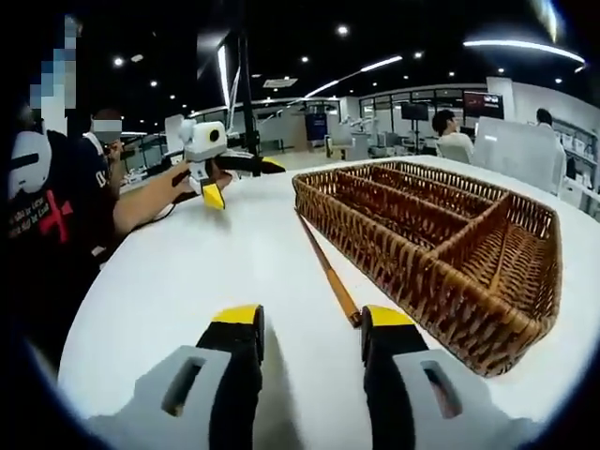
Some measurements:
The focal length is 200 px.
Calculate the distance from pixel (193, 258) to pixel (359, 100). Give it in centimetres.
667.2 cm.
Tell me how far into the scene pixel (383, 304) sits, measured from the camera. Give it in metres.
0.134 m.
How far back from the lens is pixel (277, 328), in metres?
0.128 m.
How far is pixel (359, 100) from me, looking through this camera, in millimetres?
5414 mm.
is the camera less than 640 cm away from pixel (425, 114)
Yes.
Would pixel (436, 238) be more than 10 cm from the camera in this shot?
Yes.
